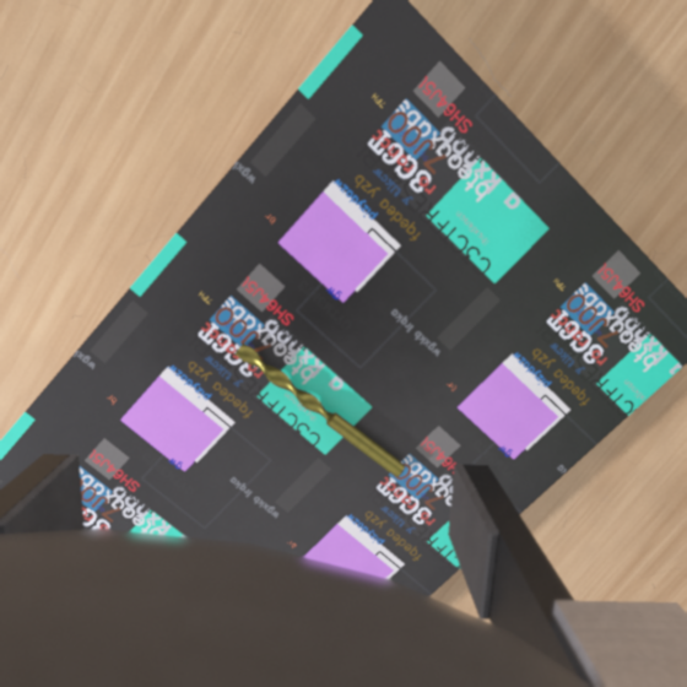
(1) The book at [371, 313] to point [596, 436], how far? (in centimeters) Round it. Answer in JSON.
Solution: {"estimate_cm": 7}
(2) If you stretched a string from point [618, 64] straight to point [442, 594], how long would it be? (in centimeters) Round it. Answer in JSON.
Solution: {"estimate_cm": 17}
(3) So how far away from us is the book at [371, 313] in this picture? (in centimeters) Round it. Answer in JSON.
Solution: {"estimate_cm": 14}
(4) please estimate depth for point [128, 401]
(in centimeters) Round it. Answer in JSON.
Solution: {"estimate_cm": 15}
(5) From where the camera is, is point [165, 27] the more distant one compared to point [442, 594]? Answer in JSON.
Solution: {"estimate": false}
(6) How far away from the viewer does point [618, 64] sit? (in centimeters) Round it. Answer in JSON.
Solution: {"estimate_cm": 15}
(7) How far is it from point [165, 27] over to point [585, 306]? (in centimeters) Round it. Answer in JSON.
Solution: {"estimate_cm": 13}
